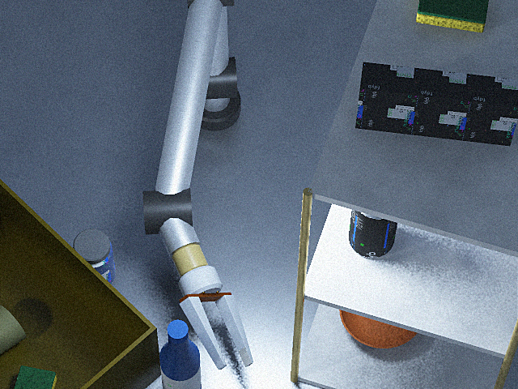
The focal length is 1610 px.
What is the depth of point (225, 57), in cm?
265.3
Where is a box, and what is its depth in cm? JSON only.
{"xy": [437, 104], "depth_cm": 200.0}
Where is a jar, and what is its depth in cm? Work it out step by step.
Position in the image: (96, 251)
Opposite edges: (90, 263), (110, 242)
Size in pixels = sqrt((110 - 90)^2 + (263 - 242)^2) = 29 px
Physical size: about 4.6 cm
Distance = focal length * physical size / size in pixels = 1610 * 4.6 / 29 = 255.4 cm
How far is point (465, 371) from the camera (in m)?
2.52
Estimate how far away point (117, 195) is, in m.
2.69
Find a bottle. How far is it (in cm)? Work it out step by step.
Position in the image: (180, 359)
Opposite edges: (159, 355), (199, 353)
Size in pixels = sqrt((199 - 159)^2 + (355 - 353)^2) = 40 px
Physical size: about 5.8 cm
Distance = focal length * physical size / size in pixels = 1610 * 5.8 / 40 = 233.4 cm
